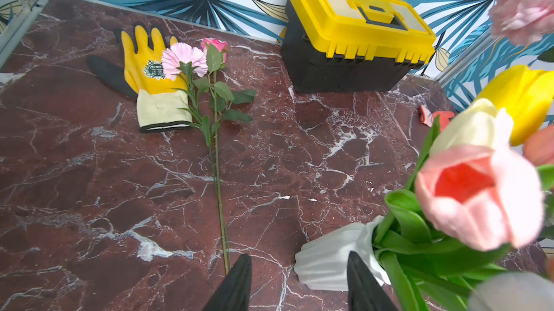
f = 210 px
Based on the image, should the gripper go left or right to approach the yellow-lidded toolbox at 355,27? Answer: Right.
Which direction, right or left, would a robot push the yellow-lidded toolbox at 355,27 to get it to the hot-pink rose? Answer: Left.
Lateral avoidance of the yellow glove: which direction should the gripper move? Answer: Right.
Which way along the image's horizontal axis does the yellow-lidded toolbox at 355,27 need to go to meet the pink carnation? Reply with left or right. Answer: Left.
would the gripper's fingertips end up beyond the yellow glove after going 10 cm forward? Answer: Nope.
